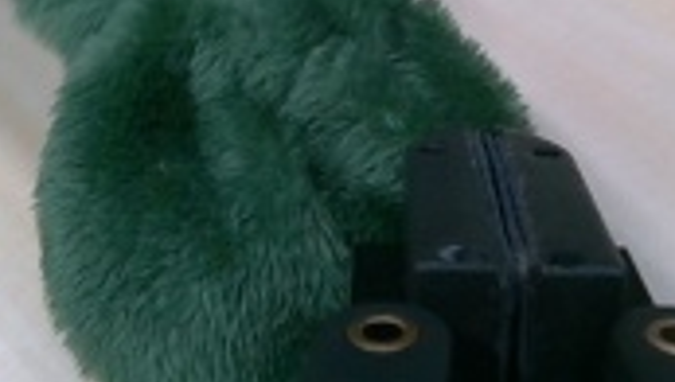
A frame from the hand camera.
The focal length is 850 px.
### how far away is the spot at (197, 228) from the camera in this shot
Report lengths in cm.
10.5 cm

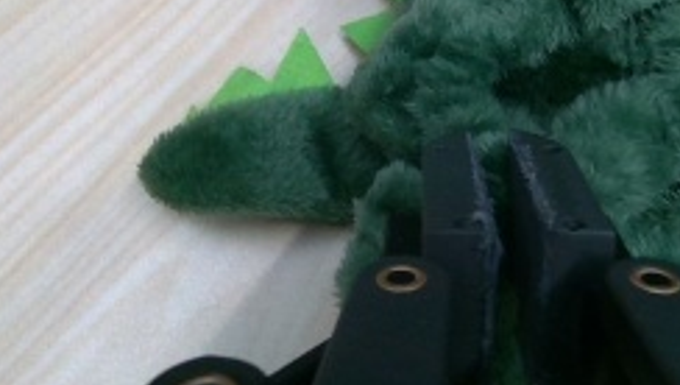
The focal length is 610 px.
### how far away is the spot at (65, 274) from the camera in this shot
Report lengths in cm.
16.3 cm

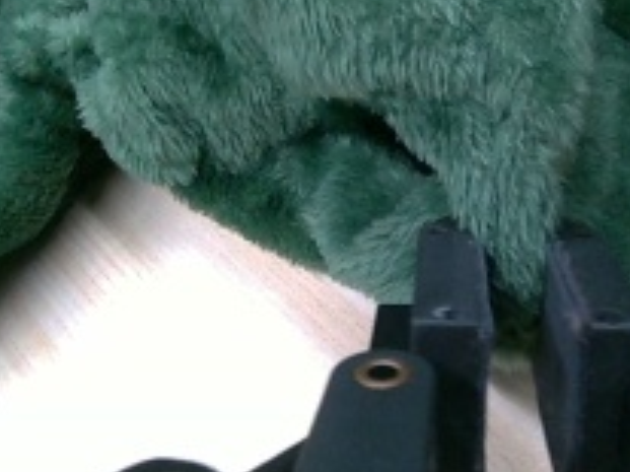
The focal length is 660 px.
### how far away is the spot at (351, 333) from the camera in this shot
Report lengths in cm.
14.6 cm

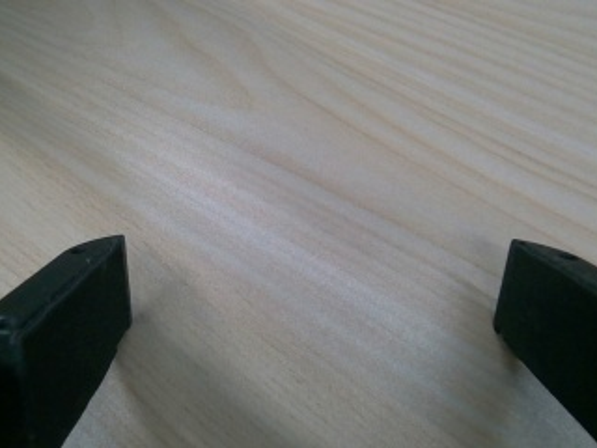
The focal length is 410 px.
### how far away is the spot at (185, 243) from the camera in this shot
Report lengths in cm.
10.7 cm

